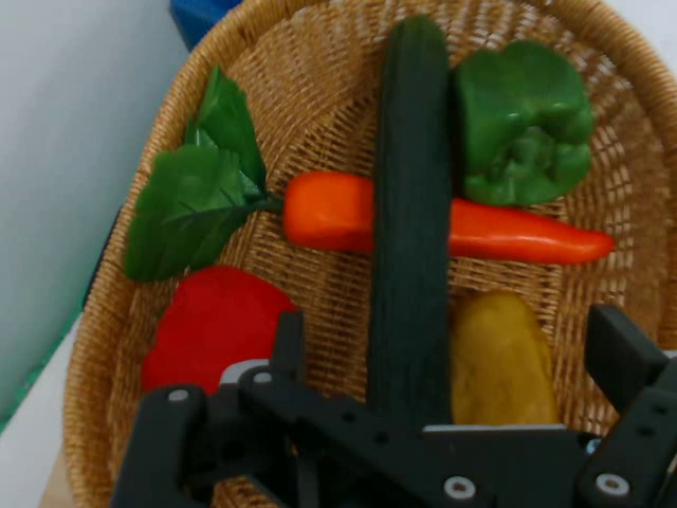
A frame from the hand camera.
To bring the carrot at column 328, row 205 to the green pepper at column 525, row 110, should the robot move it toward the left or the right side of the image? Right.
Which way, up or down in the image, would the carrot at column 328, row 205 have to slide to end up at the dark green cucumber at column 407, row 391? Down.
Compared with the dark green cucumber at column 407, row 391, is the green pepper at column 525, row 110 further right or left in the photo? Right.
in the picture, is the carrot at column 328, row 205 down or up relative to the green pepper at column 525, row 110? Down.
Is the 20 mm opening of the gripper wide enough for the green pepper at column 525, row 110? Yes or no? No.
